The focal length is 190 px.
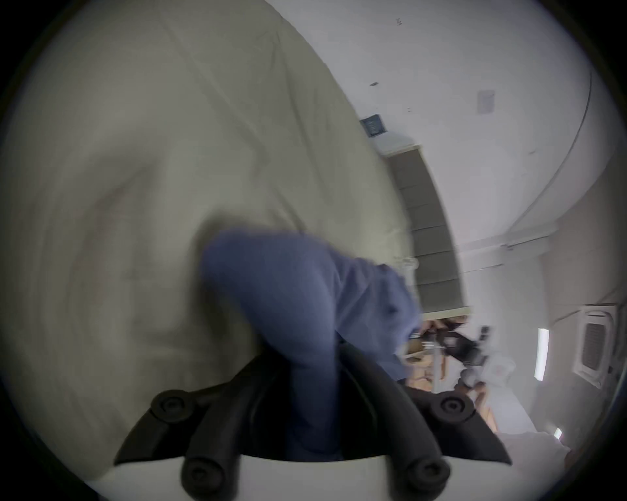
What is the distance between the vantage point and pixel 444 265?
2.854ft

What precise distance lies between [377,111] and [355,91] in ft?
0.688

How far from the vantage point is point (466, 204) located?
1091 mm

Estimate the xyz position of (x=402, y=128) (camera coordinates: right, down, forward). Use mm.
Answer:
(621, -862, 1023)

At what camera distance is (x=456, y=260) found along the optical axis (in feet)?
2.762

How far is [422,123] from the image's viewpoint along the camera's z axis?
3.102 ft

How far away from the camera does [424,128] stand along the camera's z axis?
986 millimetres

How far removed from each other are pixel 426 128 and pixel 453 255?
0.919 m

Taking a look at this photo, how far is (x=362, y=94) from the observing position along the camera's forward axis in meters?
0.803

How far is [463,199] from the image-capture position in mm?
1102

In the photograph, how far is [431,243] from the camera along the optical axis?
3.086ft

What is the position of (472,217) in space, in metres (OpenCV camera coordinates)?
(1.222, -0.260, 1.069)

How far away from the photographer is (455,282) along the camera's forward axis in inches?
32.15

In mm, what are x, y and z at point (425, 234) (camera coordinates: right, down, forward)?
(659, -102, 971)
